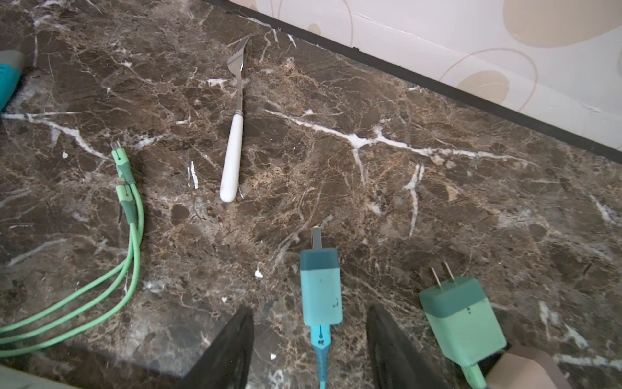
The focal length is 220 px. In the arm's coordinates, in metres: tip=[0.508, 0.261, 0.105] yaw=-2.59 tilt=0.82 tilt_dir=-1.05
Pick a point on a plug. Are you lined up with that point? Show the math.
Plug: at (461, 316)
Where the gripper would land if lowered vertically: (305, 303)
Error right in the picture ≈ 0.113 m
Error up in the picture ≈ -0.009 m
Picture right, in the arm's axes = (cos(yaw), sin(yaw)) = (cos(-2.59), sin(-2.59)) = (-0.852, -0.524)
Picture up, in the arm's axes = (-sin(yaw), cos(yaw)) = (0.524, -0.852)
Move = error right · picture right + error up · picture up = 0.113 · (-0.852, -0.524) + (-0.009) · (0.524, -0.852) = (-0.101, -0.052) m
Goal = tip + move = (0.508, 0.261) + (-0.101, -0.052) = (0.407, 0.209) m
Distance to move = √((-0.101)² + (-0.052)²) = 0.114 m
Lined up (within 0.02 m)? 0.114 ≥ 0.02, so no
